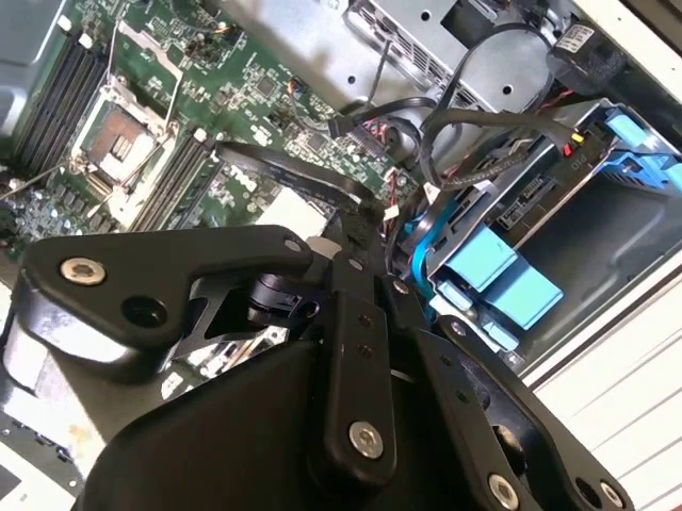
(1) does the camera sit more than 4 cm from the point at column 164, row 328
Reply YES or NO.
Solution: YES
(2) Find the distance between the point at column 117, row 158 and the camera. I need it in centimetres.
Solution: 36.4
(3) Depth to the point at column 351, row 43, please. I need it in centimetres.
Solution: 32.6
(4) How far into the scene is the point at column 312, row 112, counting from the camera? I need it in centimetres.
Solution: 33.1
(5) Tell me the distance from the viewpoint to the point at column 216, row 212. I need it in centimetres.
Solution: 36.4
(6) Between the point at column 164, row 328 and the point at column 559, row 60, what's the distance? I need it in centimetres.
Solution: 20.9
